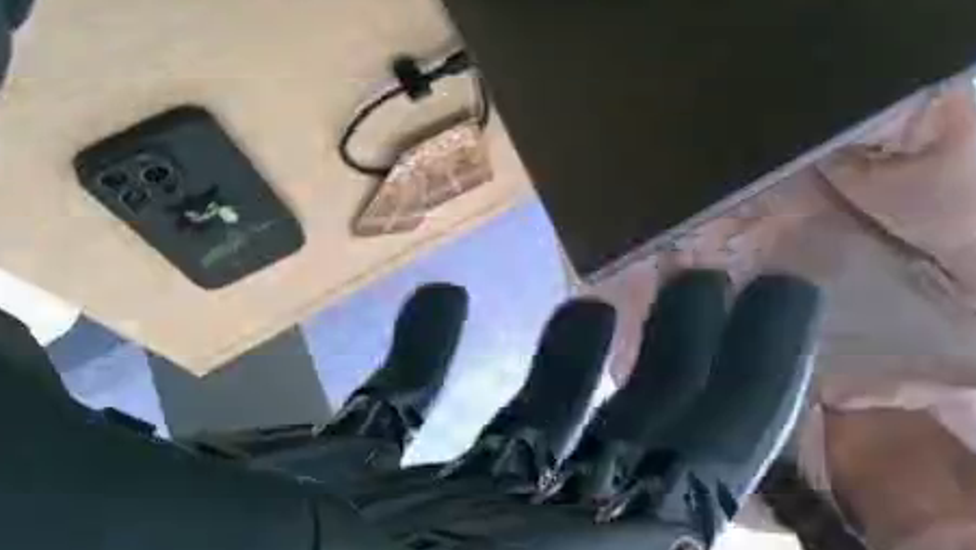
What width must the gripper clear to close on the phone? About 7.8 cm, judging by the image.
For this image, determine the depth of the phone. That's 52.5 cm.
